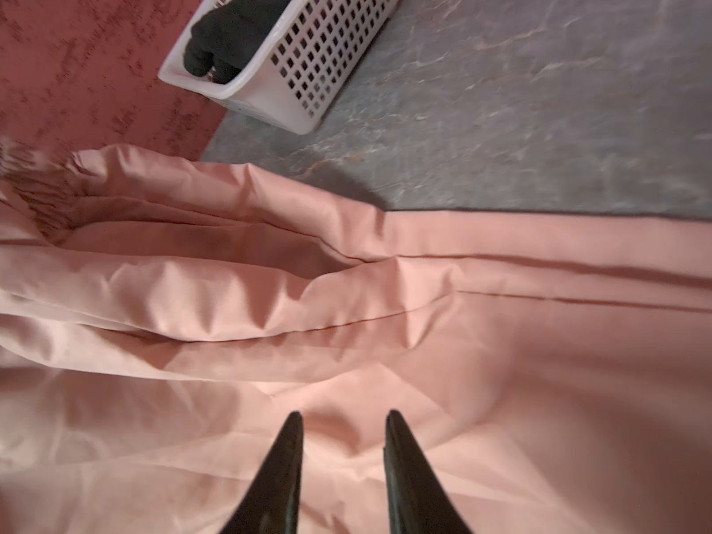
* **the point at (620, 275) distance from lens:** 6 in
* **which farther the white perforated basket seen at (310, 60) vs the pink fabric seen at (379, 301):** The white perforated basket
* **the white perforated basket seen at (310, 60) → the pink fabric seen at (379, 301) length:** 9 in
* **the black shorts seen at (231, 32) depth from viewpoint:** 12 in
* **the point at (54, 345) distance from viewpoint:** 6 in
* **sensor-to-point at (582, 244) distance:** 7 in
